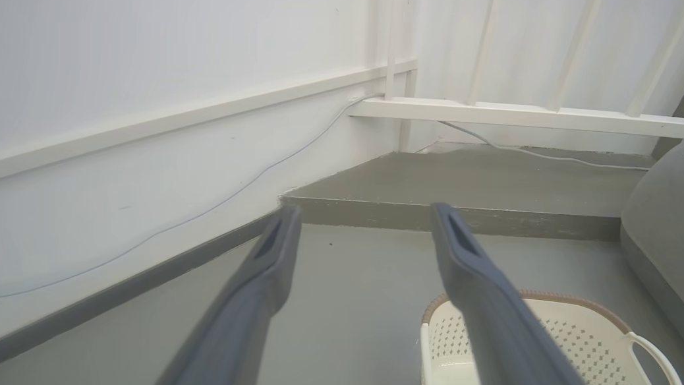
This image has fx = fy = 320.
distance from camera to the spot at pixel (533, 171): 35 inches.
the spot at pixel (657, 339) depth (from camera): 21 inches.
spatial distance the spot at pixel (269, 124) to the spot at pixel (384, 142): 15 inches.
